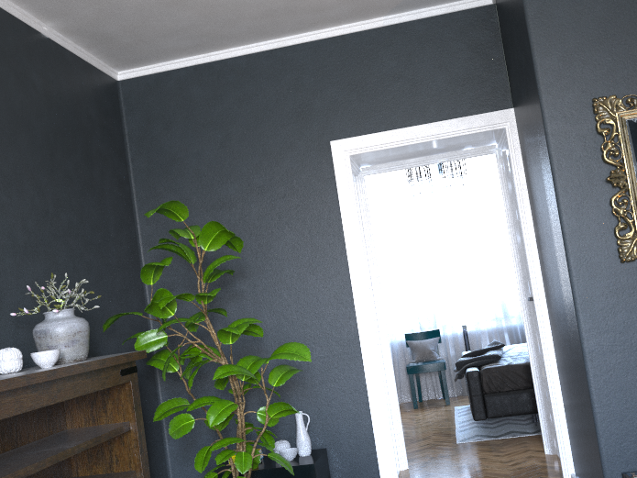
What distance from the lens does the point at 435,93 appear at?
510cm

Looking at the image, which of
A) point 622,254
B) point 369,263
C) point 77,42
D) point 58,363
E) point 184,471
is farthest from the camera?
point 369,263

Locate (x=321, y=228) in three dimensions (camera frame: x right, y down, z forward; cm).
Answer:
(2, -6, 517)

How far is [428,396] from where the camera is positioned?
31.1 ft

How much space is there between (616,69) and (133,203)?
10.1 feet

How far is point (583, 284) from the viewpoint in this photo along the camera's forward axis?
3807mm

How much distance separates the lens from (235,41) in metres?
5.19

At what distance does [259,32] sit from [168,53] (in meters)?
0.62

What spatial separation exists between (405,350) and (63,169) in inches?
232

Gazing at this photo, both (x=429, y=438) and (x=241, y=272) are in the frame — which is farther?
(x=429, y=438)

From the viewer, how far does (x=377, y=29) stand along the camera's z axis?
518 cm

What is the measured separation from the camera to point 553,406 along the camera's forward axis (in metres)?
4.88

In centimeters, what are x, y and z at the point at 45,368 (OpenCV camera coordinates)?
(-109, 52, 320)

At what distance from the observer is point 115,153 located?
17.0ft

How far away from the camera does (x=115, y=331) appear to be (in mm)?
4739

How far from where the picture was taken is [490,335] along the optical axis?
937cm

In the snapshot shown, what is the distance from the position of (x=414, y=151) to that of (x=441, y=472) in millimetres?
2237

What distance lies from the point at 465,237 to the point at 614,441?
5817 millimetres

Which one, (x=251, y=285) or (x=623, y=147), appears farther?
(x=251, y=285)

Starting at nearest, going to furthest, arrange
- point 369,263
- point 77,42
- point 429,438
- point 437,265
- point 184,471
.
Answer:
point 77,42 → point 184,471 → point 369,263 → point 429,438 → point 437,265

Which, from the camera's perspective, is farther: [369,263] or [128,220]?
[369,263]

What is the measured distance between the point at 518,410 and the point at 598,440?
288cm

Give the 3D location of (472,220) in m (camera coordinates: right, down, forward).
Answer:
(1.78, -0.21, 9.48)
